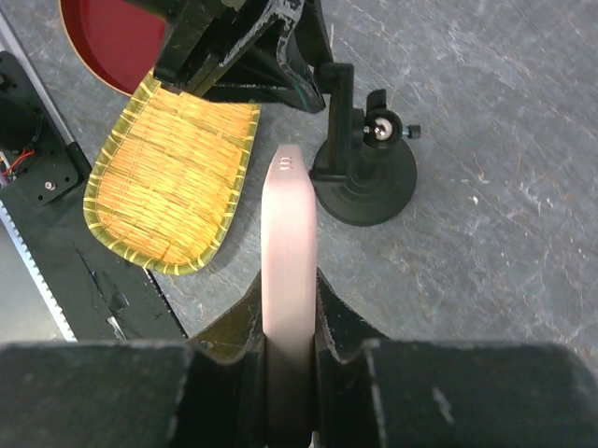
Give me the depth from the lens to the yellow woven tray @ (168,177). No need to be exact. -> 42 centimeters
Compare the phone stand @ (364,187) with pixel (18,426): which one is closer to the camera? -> Pixel (18,426)
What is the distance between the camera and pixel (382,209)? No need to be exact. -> 39 centimeters
